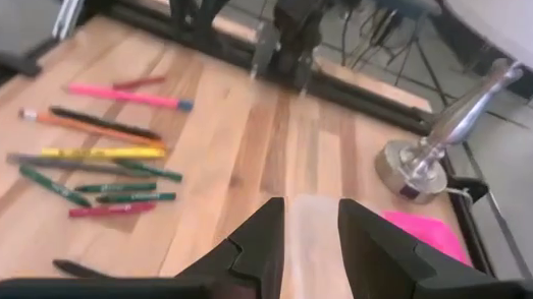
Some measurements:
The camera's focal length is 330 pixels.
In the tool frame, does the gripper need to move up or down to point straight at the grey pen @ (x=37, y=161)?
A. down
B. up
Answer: A. down
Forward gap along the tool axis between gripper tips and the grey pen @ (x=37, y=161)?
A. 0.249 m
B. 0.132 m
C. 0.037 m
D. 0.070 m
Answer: A. 0.249 m
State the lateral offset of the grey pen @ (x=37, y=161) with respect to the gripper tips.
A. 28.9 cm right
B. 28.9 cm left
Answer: B. 28.9 cm left
